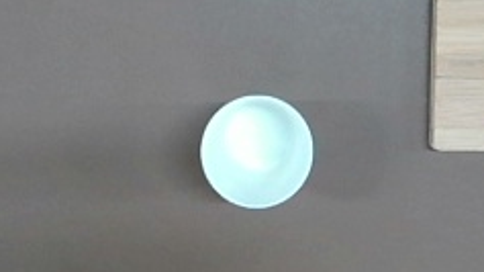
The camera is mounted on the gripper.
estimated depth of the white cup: 584 mm
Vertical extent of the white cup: 69 mm
